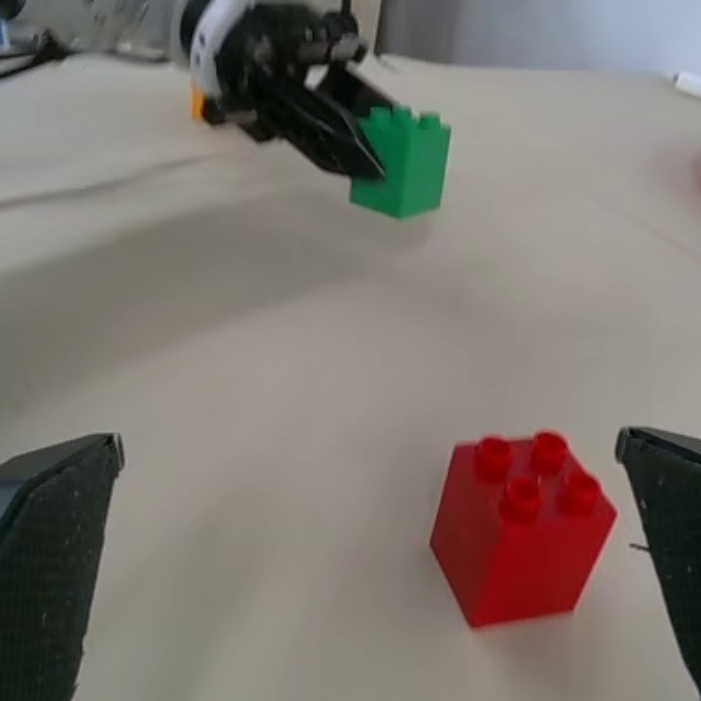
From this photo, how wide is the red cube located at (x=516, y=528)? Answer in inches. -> 2.0 in
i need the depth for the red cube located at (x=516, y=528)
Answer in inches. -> 6.7 in
